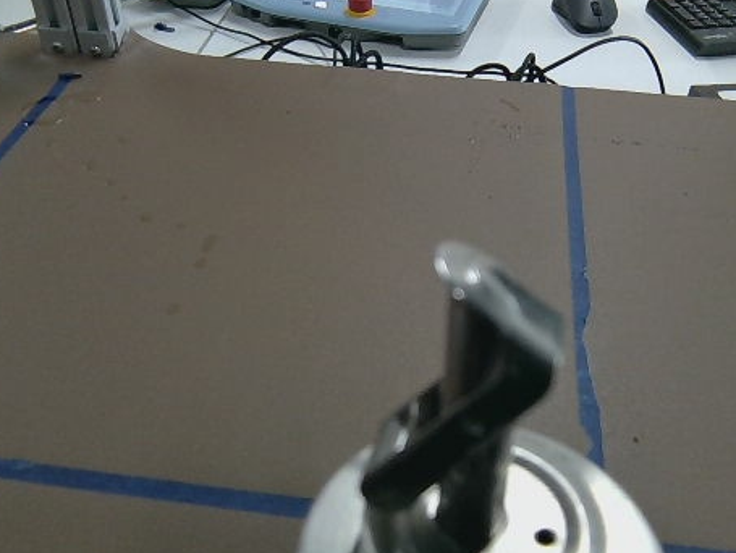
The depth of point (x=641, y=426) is 14.4 in.
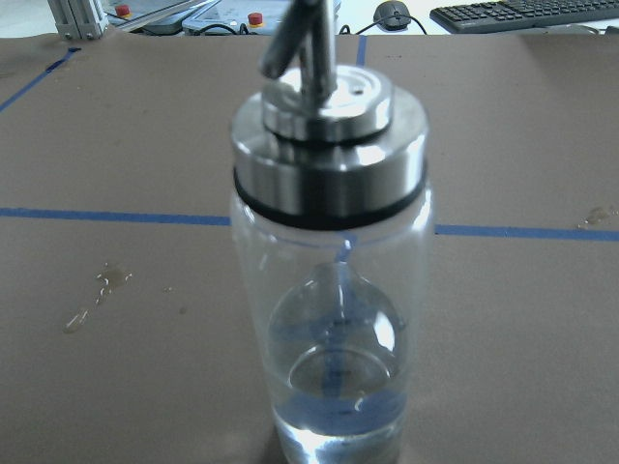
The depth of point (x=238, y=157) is 4.3 in.
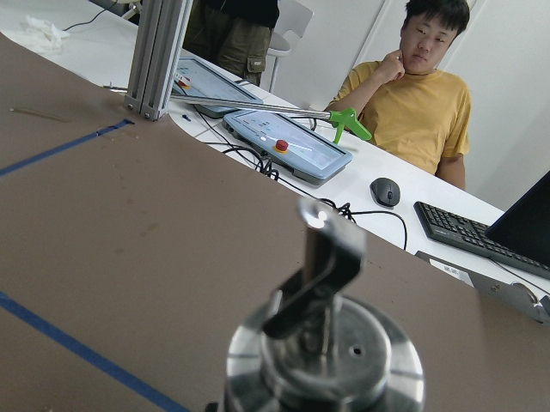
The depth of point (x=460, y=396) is 17.1 in.
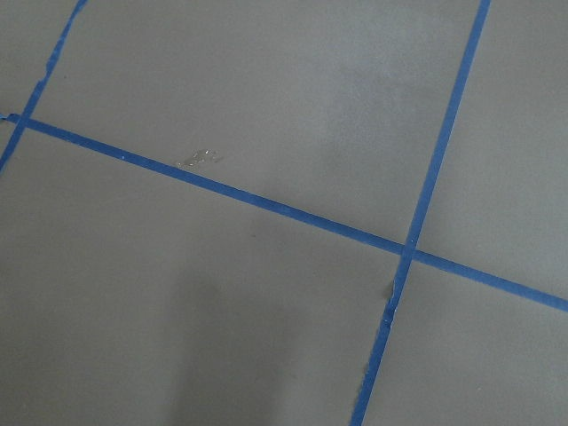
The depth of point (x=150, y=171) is 15.8 in.
